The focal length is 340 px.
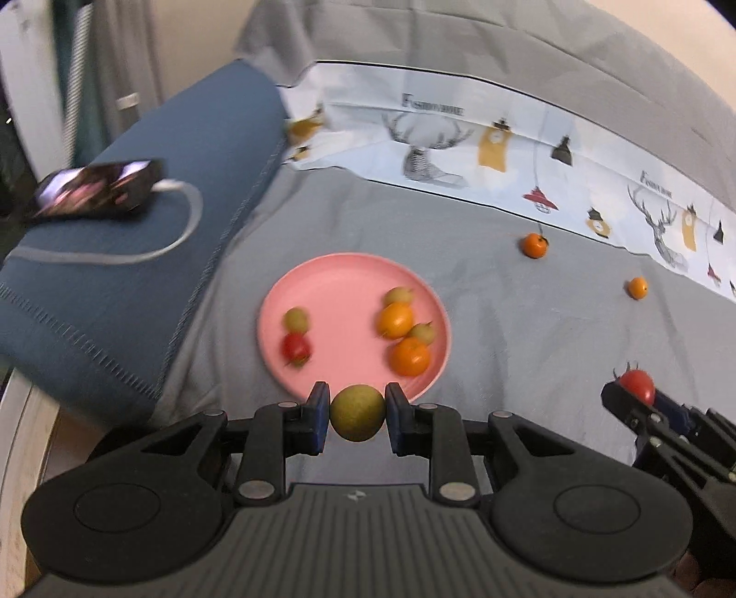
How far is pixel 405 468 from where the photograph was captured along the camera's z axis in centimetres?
29.0

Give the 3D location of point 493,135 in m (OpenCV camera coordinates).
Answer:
(0.269, -0.347, 0.591)

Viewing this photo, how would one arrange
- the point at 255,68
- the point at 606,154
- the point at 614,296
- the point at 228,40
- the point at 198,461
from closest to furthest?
the point at 198,461 < the point at 614,296 < the point at 255,68 < the point at 606,154 < the point at 228,40

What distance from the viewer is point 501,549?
0.043m

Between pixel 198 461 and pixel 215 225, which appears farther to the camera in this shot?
pixel 215 225

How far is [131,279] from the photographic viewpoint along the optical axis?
9.17 inches

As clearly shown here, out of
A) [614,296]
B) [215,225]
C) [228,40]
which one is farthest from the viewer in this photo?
[228,40]

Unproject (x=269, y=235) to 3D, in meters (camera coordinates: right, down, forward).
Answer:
(-0.118, -0.094, 0.432)

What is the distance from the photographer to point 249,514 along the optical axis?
0.170 feet

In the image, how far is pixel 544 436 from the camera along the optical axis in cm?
8.1

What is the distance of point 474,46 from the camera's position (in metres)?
0.473

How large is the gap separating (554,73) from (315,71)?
0.468 meters

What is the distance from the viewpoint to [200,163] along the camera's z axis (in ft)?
1.078

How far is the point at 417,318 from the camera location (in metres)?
0.380

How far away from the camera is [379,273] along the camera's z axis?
0.409 m

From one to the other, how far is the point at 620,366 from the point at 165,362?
55.4cm

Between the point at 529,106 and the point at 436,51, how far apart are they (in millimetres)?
213

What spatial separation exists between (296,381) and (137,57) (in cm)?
92.3

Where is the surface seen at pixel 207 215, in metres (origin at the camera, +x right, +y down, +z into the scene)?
(-0.166, -0.101, 0.339)

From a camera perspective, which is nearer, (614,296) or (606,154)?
(614,296)

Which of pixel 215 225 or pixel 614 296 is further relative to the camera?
pixel 614 296

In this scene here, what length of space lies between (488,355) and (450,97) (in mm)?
487

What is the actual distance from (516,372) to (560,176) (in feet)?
1.622
